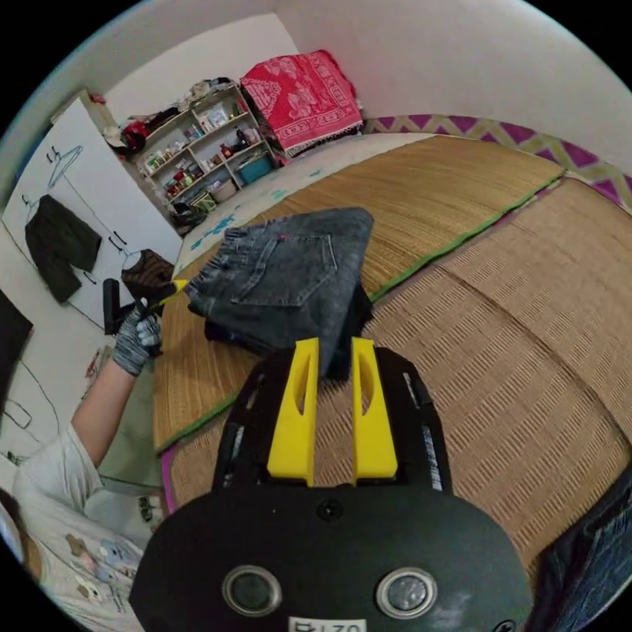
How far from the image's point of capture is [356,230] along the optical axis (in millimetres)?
357

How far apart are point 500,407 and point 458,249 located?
13.11 inches

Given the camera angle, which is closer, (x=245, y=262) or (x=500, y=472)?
(x=500, y=472)

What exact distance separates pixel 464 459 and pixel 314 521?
261 millimetres

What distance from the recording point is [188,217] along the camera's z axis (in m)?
1.825

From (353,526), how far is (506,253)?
0.527 meters

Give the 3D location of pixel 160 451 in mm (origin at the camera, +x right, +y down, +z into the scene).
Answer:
(-380, 303, 376)

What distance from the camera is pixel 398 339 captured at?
1.071 feet

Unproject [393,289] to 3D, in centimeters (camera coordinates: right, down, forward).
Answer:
(14.5, -5.1, 39.3)

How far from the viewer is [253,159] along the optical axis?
88.14 inches

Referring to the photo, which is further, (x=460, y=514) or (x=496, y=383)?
(x=496, y=383)

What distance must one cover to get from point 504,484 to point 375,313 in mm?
329

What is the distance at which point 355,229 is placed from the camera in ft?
1.176

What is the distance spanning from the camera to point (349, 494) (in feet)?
0.138

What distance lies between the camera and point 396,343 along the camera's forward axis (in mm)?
323

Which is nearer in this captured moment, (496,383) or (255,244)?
(496,383)

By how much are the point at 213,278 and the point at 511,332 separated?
56.0cm

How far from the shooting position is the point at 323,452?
26.3 centimetres

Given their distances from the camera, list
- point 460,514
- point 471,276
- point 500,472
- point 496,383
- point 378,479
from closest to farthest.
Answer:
point 460,514 < point 378,479 < point 500,472 < point 496,383 < point 471,276

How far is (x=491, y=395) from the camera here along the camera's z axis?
0.701 ft

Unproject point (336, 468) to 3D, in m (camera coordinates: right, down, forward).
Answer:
(0.024, 0.201, 0.242)

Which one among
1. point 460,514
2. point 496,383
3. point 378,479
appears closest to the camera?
point 460,514

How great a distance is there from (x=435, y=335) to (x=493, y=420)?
153mm
